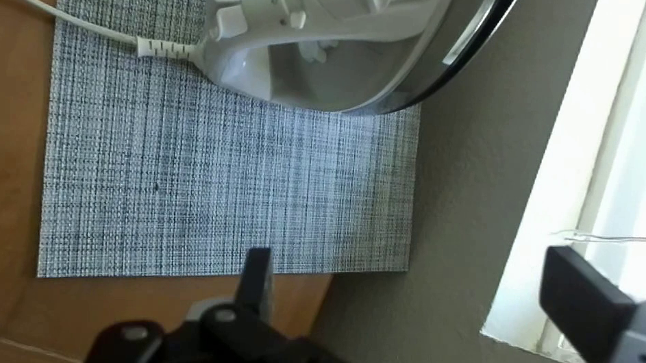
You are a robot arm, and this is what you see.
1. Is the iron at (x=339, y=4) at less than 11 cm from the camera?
no
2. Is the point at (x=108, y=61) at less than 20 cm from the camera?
no
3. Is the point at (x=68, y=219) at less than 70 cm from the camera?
yes
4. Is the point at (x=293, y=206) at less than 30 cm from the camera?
no
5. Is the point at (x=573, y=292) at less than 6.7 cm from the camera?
no
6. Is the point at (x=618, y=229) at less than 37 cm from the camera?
no
